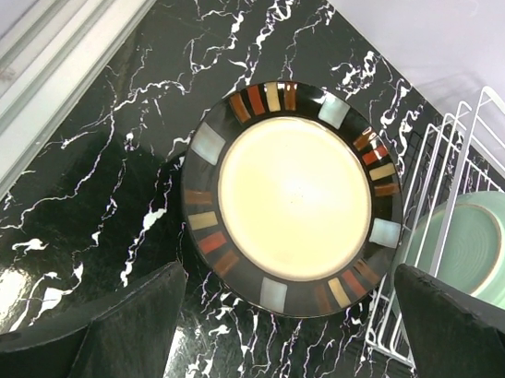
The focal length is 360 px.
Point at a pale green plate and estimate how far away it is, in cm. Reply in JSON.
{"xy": [493, 259], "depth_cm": 37.1}
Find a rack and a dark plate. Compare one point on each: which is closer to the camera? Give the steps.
Rack: at (464, 155), depth ≈ 46.2 cm
Dark plate: at (325, 296), depth ≈ 32.9 cm
Depths: 32.9 < 46.2
Closer to the camera: dark plate
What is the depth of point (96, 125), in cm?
34.3
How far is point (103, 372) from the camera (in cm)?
8.4
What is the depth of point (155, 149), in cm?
36.9
